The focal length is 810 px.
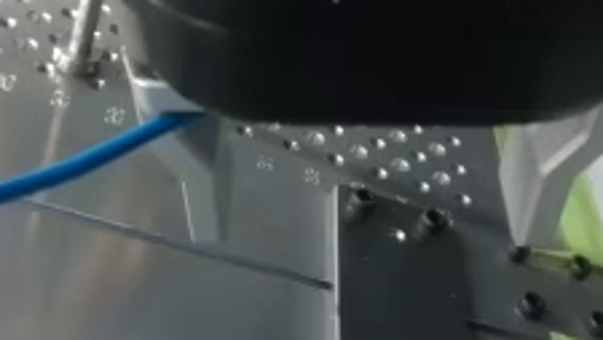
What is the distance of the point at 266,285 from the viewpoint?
274mm

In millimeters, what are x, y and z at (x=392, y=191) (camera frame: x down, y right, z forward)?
(9, 38, 337)

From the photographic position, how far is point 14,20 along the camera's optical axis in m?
0.325

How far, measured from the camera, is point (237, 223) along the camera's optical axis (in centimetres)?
28.9

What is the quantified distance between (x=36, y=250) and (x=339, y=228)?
0.108 m

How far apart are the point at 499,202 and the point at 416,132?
4.9 cm

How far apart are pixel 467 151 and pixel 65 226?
0.640 ft

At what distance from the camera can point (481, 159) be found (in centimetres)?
37.9

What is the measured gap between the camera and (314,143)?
0.340 metres

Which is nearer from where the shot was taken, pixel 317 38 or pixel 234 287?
pixel 317 38

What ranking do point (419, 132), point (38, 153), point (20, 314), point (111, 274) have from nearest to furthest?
point (20, 314), point (111, 274), point (38, 153), point (419, 132)

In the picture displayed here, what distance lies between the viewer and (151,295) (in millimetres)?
253

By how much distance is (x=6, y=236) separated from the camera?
250 millimetres

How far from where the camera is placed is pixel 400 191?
1.111 ft

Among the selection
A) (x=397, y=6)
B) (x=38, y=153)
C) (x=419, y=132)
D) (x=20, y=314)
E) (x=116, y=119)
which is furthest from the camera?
(x=419, y=132)

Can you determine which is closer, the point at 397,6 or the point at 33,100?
the point at 397,6

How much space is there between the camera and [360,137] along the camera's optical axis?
0.355 meters

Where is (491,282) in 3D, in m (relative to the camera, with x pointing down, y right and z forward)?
(0.044, 0.074, 0.317)

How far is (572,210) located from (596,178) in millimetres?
40

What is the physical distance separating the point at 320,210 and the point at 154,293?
0.082 meters

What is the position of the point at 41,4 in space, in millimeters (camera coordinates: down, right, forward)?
(-68, -107, 339)

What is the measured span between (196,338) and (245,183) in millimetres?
76

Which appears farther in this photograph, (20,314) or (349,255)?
(349,255)
